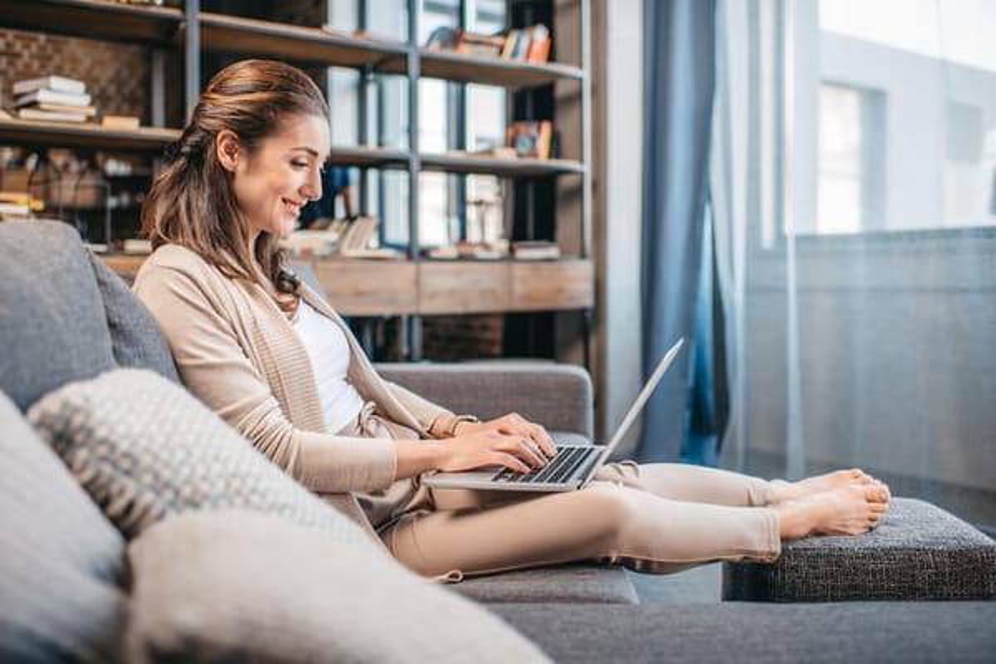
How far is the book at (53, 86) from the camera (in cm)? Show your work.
Opposite edges: (12, 85), (86, 84)
Physical size ≈ 22.6 cm
Size in pixels = √((86 − 12)² + (85 − 84)²) = 74 px
Focal length ≈ 950 px
Depth = focal length × physical size / size in pixels = 950 × 22.6 / 74 = 290.1 cm
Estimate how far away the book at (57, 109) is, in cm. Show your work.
Opposite edges: (26, 107), (96, 113)
Physical size ≈ 21.4 cm
Size in pixels = √((96 − 26)² + (113 − 107)²) = 70 px
Depth = focal length × physical size / size in pixels = 950 × 21.4 / 70 = 290.4 cm
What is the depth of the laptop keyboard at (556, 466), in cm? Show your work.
Opposite edges: (491, 481), (600, 449)
Physical size ≈ 16.4 cm
Size in pixels = √((600 − 491)² + (481 − 449)²) = 114 px
Depth = focal length × physical size / size in pixels = 950 × 16.4 / 114 = 136.7 cm
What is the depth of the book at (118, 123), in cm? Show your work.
Opposite edges: (100, 121), (140, 123)
Physical size ≈ 12.4 cm
Size in pixels = √((140 − 100)² + (123 − 121)²) = 40 px
Depth = focal length × physical size / size in pixels = 950 × 12.4 / 40 = 294.5 cm
